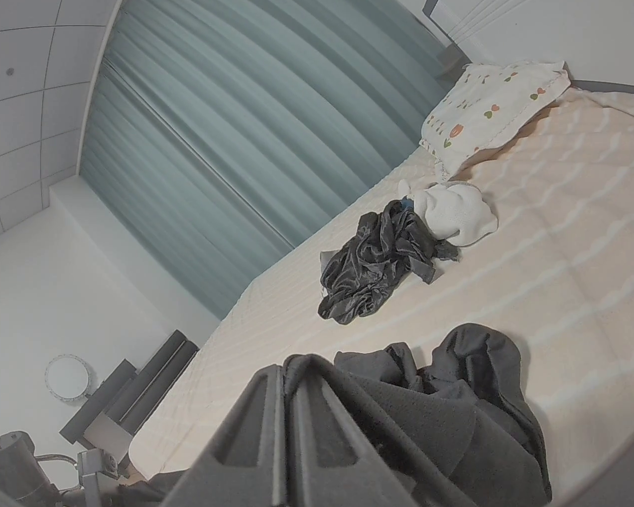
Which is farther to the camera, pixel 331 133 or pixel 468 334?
pixel 331 133

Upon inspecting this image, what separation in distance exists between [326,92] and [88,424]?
11.133 ft

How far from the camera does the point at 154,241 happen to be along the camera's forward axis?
266.2 centimetres

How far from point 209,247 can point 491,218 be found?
244.1cm

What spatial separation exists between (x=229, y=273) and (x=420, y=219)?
2356mm

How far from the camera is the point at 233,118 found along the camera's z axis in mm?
1645

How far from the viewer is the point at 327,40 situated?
1.245m

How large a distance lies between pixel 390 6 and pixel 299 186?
1.303 m

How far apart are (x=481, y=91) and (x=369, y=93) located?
2.922ft

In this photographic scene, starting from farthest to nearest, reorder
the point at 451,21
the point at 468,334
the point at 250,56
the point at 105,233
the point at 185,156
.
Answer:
the point at 105,233 → the point at 185,156 → the point at 250,56 → the point at 451,21 → the point at 468,334

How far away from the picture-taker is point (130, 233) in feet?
8.847

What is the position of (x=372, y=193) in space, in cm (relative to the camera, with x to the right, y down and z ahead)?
(27.9, -28.9, 125.4)

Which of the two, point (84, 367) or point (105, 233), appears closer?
point (84, 367)

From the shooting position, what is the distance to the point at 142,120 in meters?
1.802

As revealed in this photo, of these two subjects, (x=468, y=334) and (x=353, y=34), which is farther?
(x=353, y=34)

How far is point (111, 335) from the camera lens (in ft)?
7.689

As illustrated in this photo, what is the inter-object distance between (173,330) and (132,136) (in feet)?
7.240

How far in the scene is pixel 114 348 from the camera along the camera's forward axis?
2.305 metres

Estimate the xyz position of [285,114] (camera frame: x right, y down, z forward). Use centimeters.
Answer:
(-19.0, -91.9, 155.7)

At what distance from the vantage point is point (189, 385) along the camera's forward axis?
3.554 feet

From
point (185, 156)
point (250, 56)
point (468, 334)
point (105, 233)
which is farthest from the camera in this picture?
point (105, 233)

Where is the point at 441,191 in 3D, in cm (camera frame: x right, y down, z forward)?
(24.9, -11.7, 48.4)

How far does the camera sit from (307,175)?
5.812ft
